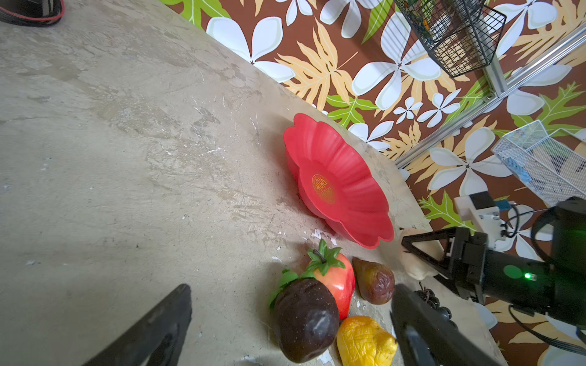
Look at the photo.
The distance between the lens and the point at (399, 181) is 74.6 centimeters.
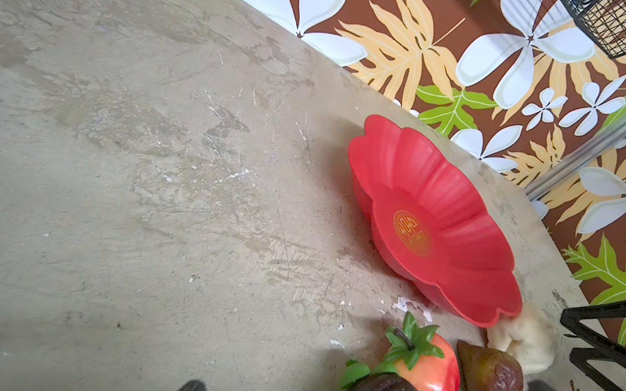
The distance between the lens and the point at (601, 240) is 66.0 centimeters.
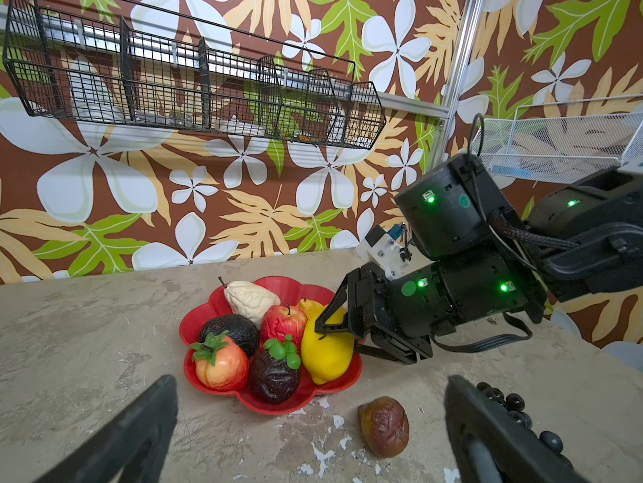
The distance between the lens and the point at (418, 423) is 33.8 centimeters.
